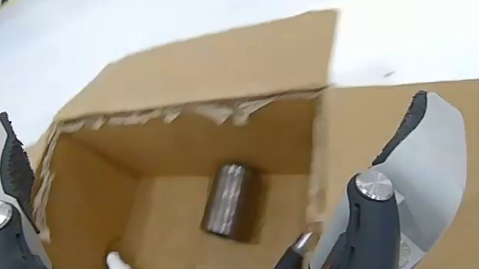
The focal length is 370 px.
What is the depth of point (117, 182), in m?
0.481
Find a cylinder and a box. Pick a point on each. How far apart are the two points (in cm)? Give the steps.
Cylinder: at (236, 186), depth ≈ 38.2 cm
Box: at (124, 164), depth ≈ 46.6 cm
Offset in the image plane ≈ 13.7 cm
Depth offset = 46.6 − 38.2 = 8.4 cm
Straight-line distance = √(offset in the image plane² + depth offset²) = √(13.7² + 8.4²) = 16.1 cm
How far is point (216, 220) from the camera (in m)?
0.372
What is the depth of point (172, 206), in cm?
45.7
